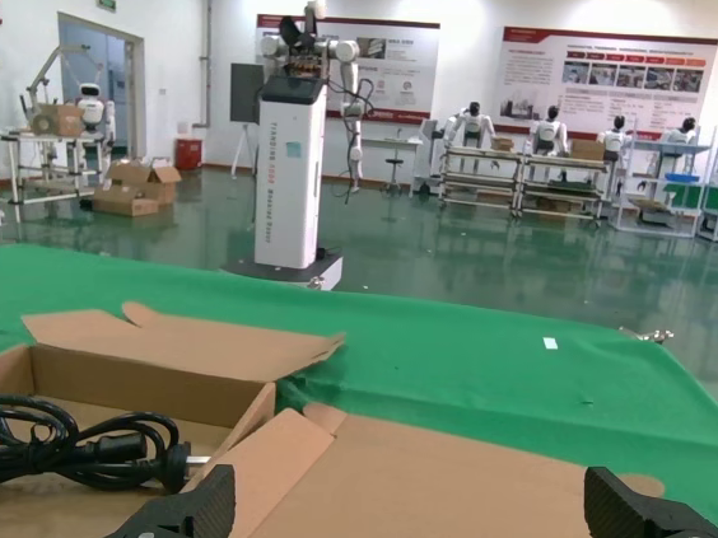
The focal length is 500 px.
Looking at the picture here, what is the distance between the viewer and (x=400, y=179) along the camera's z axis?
6.466 meters

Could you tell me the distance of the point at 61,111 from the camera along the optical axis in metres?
4.508

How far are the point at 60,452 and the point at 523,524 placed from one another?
33.6 cm

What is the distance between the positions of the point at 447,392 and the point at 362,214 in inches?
189.66

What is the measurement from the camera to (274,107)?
2.464m

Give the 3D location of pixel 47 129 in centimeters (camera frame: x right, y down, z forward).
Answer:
(-279.5, -125.9, 451.6)

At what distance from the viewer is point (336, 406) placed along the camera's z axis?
506 mm

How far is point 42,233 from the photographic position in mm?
3901

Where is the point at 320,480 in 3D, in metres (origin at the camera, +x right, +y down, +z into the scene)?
(-0.030, 0.162, 0.381)

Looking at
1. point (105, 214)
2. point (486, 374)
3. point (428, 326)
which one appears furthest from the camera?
point (105, 214)

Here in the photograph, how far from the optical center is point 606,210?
5.661 meters

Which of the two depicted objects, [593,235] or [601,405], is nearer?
[601,405]

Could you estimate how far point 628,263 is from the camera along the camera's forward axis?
13.884ft

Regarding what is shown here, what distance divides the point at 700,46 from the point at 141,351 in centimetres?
694.8

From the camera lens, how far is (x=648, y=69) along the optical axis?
18.580 ft

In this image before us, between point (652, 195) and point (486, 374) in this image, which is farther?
point (652, 195)

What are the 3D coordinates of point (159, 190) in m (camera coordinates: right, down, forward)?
(-1.959, -0.777, 4.951)

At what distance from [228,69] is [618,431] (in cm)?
711.2

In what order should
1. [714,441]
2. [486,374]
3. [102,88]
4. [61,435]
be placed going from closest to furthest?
[61,435]
[714,441]
[486,374]
[102,88]

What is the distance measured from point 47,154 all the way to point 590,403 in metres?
5.598

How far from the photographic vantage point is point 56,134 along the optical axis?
4483 mm

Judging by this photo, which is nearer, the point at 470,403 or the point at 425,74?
the point at 470,403

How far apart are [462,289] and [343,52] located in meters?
1.678
